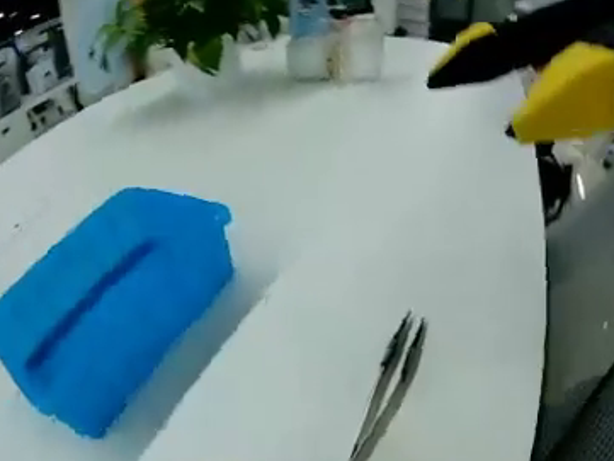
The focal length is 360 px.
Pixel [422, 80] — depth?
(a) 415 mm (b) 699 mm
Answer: (b) 699 mm
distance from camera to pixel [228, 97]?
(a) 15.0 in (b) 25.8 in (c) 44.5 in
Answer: (b) 25.8 in
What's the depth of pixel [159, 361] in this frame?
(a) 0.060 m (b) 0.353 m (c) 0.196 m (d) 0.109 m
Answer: (c) 0.196 m
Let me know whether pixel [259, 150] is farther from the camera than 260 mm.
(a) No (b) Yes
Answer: (b) Yes
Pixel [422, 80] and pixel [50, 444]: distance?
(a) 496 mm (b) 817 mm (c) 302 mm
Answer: (b) 817 mm
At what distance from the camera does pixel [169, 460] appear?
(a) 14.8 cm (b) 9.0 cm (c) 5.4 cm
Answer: (a) 14.8 cm
